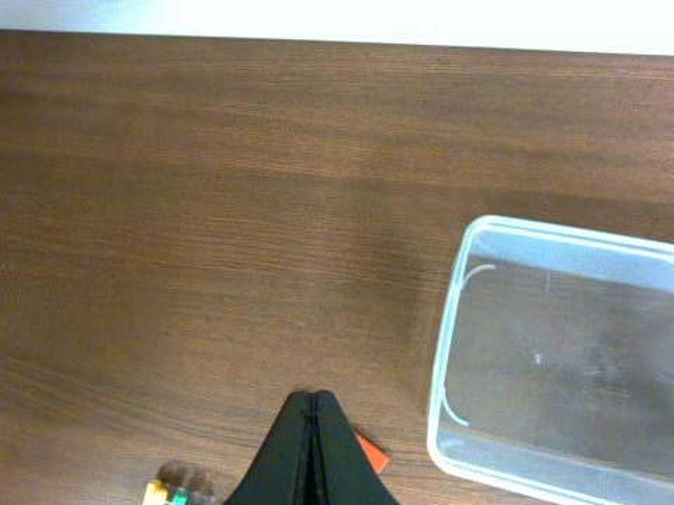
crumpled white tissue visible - no
range to pixel (596,347) - 41 centimeters
table (x, y) - (146,211)
depth at pixel (267,239) - 45 centimeters
